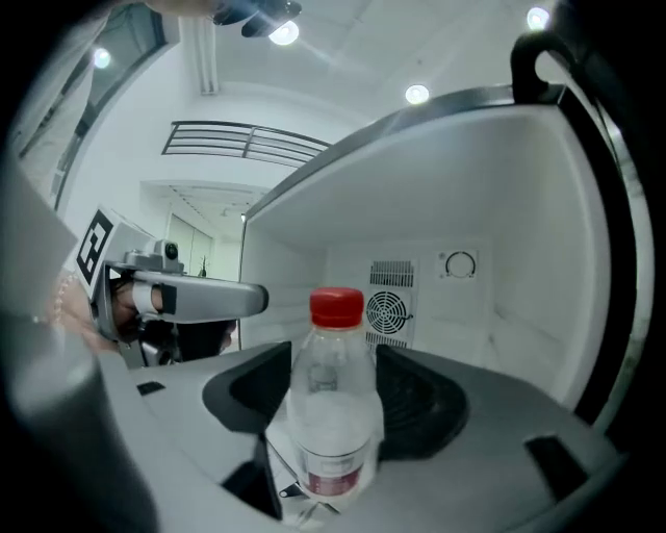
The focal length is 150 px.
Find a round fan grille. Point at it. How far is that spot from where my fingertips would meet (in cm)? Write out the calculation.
Where the fingertips would meet: pixel (325, 339), depth: about 10.7 cm
Round fan grille: pixel (387, 311), depth: about 27.4 cm
Ahead = object depth - fingertip depth = 27.4 - 10.7 = 16.7 cm
Right of the fingertips: about 10.4 cm
Down from the fingertips: about 3.2 cm
Total distance = sqrt(ahead^2 + right^2 + down^2) = sqrt(16.7^2 + 10.4^2 + 3.2^2) = 19.9 cm
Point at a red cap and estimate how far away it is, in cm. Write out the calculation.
Pixel: (334, 306)
Opposite edges: (310, 307), (363, 307)
Apparent span = 363 - 310 = 53 px
Physical span: about 2.7 cm
Distance = focal length * physical span / apparent span = 150 * 2.7 / 53 = 7.6 cm
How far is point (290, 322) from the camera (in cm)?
33.5
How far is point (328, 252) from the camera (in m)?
0.401
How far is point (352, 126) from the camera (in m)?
3.214
